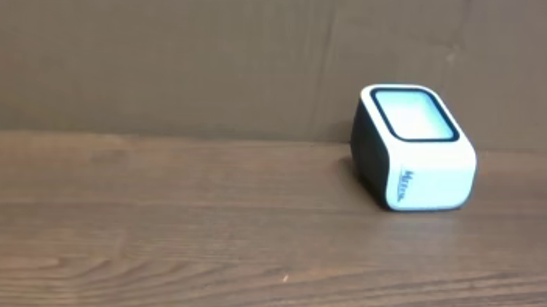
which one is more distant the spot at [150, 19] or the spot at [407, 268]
the spot at [150, 19]
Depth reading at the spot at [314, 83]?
63.2 centimeters
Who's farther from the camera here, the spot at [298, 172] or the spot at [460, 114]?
the spot at [460, 114]
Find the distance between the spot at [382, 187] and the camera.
51.3 centimeters
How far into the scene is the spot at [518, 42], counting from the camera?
64.6 centimeters
